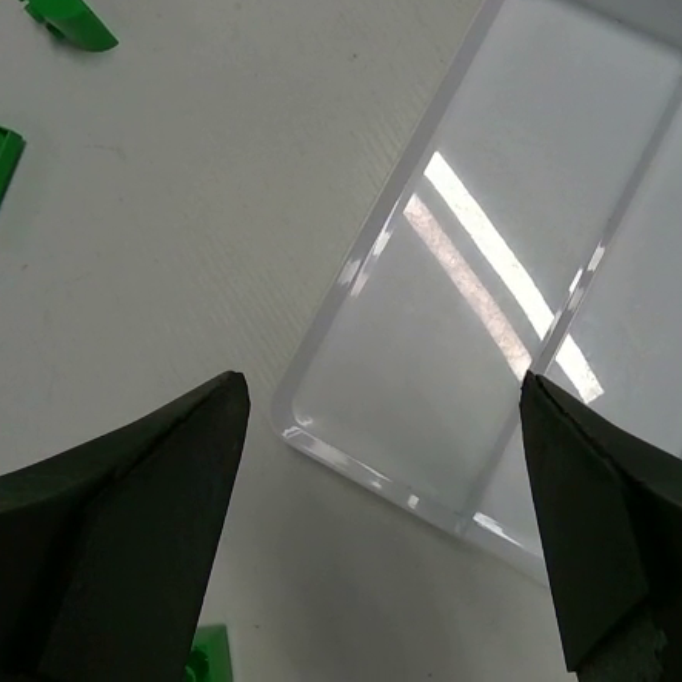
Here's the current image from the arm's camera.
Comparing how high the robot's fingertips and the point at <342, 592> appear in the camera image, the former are higher.
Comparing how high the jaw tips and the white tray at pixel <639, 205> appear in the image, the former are lower.
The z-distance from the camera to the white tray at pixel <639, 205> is 0.299 m.
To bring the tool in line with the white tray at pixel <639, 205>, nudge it right.
